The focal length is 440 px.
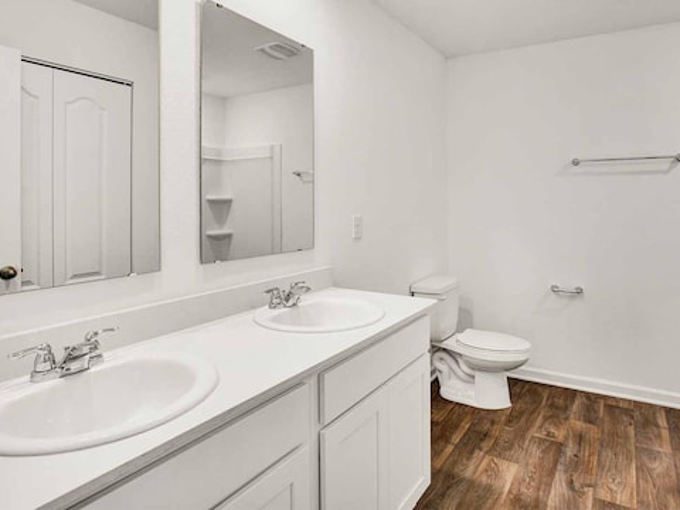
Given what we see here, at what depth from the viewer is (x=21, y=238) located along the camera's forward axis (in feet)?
3.67

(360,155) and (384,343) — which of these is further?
(360,155)

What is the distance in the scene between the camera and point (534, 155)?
9.55 feet

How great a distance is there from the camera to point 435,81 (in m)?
3.08

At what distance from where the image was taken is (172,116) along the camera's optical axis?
141 cm

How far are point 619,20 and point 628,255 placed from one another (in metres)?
1.41

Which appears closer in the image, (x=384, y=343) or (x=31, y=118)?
(x=31, y=118)

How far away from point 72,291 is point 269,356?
541 millimetres

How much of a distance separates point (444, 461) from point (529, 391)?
3.55ft

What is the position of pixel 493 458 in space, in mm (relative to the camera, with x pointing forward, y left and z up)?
(2069, -750, -988)

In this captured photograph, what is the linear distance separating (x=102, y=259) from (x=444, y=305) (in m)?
1.99

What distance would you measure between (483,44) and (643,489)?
2.72 meters

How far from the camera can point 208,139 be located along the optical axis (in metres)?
1.52

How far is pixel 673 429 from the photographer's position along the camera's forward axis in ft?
7.36

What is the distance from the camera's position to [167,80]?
139 centimetres

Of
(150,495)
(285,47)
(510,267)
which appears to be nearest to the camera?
(150,495)

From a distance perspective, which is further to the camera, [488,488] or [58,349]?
[488,488]

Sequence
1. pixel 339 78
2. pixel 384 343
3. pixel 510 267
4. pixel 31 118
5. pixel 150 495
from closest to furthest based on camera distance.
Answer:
pixel 150 495, pixel 31 118, pixel 384 343, pixel 339 78, pixel 510 267

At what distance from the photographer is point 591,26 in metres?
2.53

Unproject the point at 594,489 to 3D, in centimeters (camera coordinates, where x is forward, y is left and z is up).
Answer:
(179, -110, -101)

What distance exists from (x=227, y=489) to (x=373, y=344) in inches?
23.6

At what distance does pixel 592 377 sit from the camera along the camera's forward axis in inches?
110

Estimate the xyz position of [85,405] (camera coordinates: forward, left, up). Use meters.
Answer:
(1.07, 0.57, -0.34)
